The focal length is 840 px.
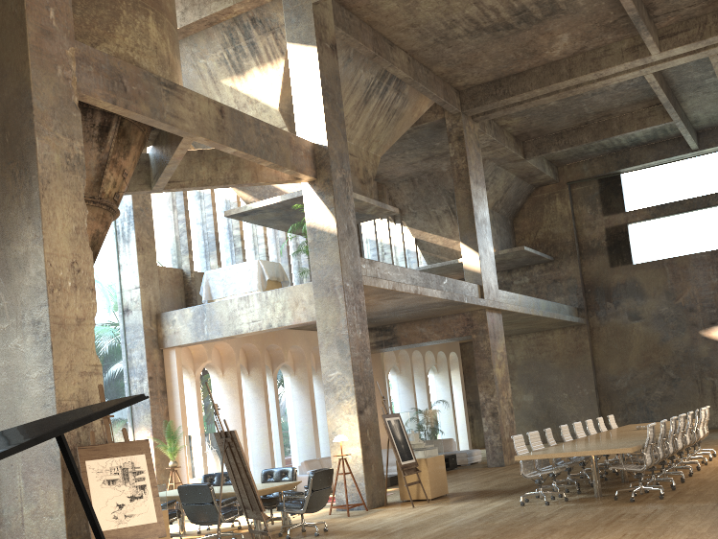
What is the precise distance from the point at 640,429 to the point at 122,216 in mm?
10861

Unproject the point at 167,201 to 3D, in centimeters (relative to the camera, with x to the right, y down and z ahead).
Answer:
(-1266, -443, 5575)

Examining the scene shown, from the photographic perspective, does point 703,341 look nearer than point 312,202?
No

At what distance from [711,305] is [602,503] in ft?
57.5

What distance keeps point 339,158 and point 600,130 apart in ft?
42.2

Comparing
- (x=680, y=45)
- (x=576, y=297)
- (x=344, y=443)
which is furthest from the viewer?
(x=576, y=297)

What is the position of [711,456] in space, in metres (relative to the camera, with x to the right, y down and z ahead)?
(6.72, 3.58, 16.10)

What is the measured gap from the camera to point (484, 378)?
20572 millimetres

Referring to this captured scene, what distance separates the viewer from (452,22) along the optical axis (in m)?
17.9

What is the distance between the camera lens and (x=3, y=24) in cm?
858

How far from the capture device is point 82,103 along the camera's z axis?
1118 cm

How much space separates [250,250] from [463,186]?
4155cm

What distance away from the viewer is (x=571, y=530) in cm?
944

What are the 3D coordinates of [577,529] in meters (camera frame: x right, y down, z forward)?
(2.49, 2.96, 9.47)

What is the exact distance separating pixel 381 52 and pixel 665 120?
1051 centimetres

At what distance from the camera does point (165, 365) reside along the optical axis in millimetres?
16709

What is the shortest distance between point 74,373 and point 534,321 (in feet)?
63.6

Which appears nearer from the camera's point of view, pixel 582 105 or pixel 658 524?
pixel 658 524

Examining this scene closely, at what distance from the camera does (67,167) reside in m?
8.50

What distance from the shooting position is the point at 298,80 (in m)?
15.2

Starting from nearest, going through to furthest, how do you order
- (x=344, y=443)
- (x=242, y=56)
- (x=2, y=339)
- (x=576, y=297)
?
(x=2, y=339) → (x=344, y=443) → (x=242, y=56) → (x=576, y=297)

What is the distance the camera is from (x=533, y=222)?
29929 millimetres
